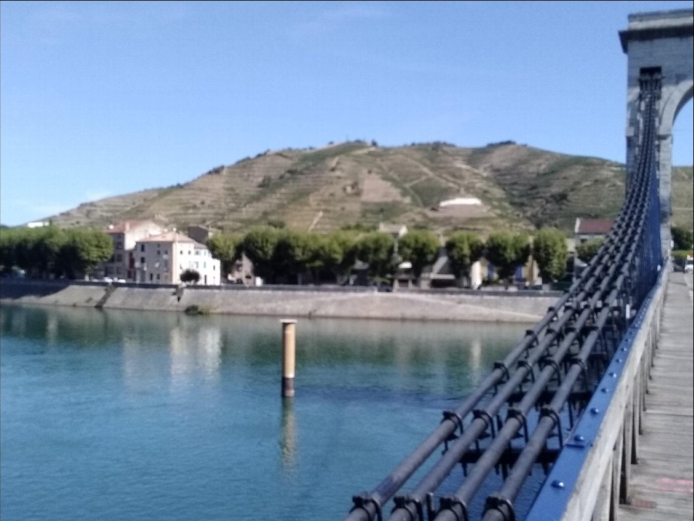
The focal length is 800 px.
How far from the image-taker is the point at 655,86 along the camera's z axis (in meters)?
22.5

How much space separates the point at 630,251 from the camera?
431 inches

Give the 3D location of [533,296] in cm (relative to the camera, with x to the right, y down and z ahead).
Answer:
(1010, 193, 4335)

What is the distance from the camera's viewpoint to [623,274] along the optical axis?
9.17 metres

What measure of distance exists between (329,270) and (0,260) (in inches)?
1166

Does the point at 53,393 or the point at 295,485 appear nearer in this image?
the point at 295,485

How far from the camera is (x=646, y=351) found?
9790 millimetres

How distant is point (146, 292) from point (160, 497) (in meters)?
42.0

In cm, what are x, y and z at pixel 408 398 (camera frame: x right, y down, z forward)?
(159, 356, 2067)

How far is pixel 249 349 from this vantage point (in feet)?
103

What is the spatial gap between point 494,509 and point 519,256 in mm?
49317

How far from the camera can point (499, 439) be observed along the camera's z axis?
4063mm

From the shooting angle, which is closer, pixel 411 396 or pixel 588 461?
pixel 588 461

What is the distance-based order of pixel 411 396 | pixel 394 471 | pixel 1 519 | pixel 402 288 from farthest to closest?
pixel 402 288, pixel 411 396, pixel 1 519, pixel 394 471

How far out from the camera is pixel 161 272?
197 ft

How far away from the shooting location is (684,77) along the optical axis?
22.2 meters

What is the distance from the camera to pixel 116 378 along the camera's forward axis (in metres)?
24.1

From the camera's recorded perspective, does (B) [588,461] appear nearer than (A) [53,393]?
Yes

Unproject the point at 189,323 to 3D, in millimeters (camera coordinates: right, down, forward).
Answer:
(-8428, 3391, 42809)

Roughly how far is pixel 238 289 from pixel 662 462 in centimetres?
4296

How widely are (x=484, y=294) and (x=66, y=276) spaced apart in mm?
34983

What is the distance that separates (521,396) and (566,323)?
1.33 metres

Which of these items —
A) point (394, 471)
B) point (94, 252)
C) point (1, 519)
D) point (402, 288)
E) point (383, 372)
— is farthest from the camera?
point (94, 252)
